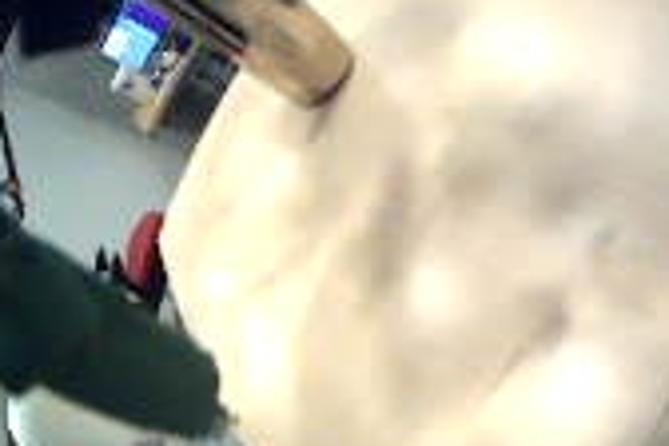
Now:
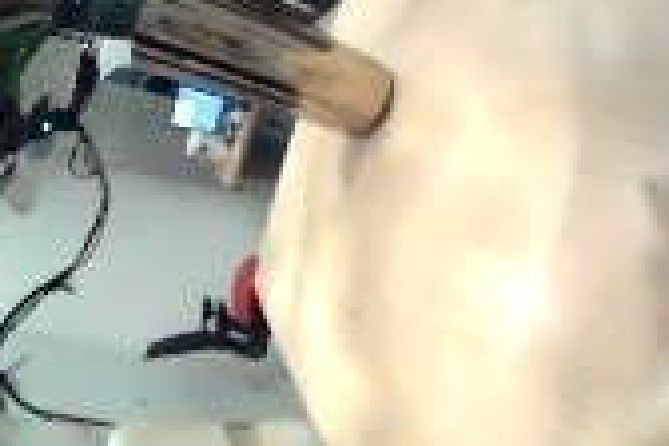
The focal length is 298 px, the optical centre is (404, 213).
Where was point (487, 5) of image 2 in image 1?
[460, 13]
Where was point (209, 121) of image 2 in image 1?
[138, 57]
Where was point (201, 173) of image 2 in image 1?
[118, 112]
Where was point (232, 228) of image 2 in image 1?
[138, 180]
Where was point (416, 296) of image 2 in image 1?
[338, 271]
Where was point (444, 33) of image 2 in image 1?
[411, 27]
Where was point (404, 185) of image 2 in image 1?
[341, 162]
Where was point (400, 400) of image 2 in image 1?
[310, 372]
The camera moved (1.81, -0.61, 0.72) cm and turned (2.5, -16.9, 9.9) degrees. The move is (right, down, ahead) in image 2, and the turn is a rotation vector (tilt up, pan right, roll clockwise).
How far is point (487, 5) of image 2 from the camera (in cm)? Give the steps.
In image 1: (460, 13)
Lens distortion: too large to triangulate
Estimated depth ≈ 23.9 cm
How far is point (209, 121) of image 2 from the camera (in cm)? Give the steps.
In image 1: (138, 57)
Lens distortion: too large to triangulate
Estimated depth ≈ 191.1 cm
